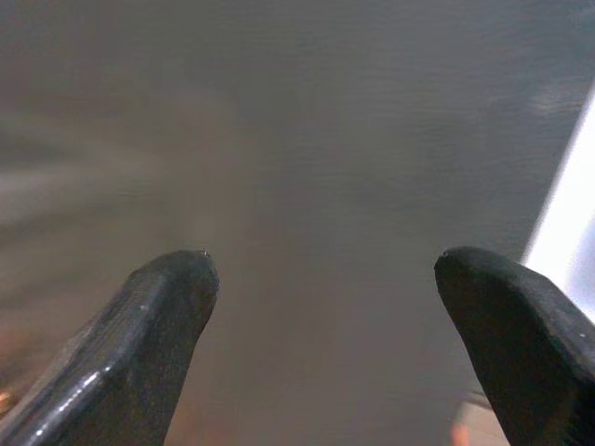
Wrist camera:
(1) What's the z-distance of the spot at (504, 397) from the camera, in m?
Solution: 0.074 meters.
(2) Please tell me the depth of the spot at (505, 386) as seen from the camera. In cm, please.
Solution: 7.4 centimeters.
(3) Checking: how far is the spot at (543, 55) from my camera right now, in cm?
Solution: 15.4 centimeters.
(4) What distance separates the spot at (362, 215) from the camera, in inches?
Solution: 7.7 inches.
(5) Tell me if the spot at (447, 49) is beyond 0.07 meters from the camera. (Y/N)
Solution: Y.
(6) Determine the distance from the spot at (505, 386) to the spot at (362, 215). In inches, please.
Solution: 5.0 inches.
